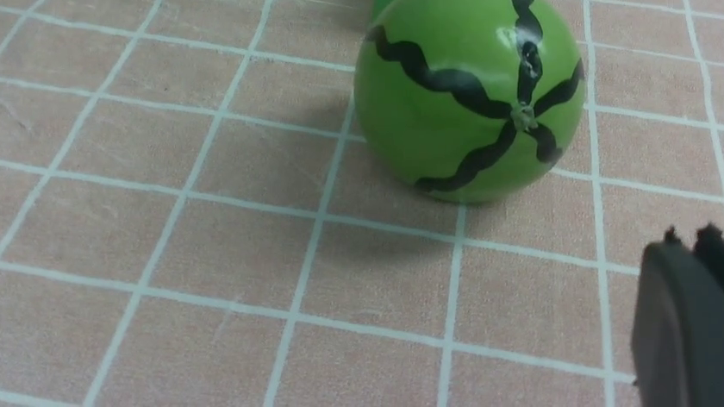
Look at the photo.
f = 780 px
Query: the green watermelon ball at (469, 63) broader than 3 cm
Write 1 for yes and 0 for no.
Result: 1
